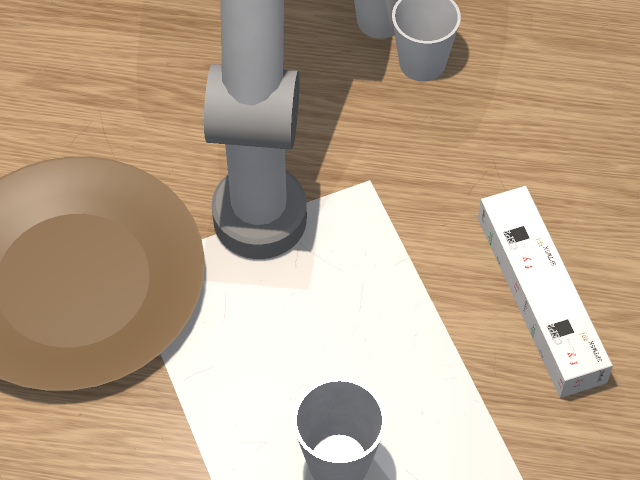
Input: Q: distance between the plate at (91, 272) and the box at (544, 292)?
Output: 0.42 meters.
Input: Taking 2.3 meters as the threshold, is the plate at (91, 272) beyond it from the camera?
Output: No.
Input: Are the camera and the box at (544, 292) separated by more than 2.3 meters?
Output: No.
